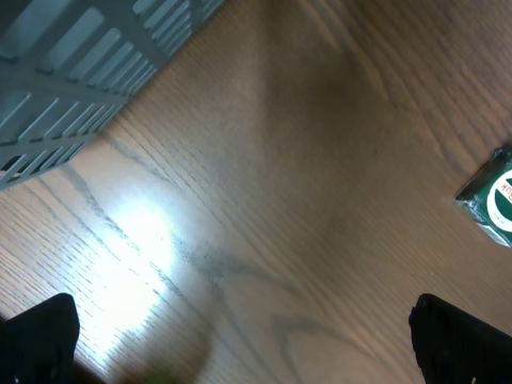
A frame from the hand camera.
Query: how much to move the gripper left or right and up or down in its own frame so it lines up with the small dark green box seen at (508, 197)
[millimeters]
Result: The in-plane displacement from the gripper axis to the small dark green box seen at (508, 197) amounts to 232 mm to the right and 63 mm down.
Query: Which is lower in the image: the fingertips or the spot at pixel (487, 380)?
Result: In the image, the spot at pixel (487, 380) appears lower than the fingertips.
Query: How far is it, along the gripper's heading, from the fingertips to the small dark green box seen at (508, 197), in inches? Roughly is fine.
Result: The small dark green box seen at (508, 197): 8 in.
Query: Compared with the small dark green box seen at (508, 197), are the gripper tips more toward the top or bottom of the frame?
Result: The gripper tips are closer to the bottom edge than the small dark green box seen at (508, 197).
